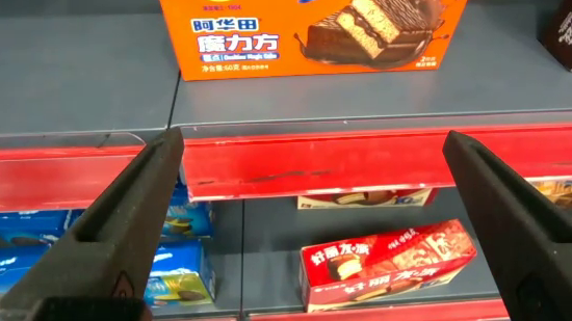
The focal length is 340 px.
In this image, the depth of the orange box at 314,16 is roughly 0.19 m.
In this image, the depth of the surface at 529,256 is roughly 0.08 m.
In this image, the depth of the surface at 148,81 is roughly 0.22 m.
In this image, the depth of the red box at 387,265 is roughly 0.44 m.
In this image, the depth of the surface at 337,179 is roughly 0.21 m.
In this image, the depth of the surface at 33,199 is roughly 0.21 m.
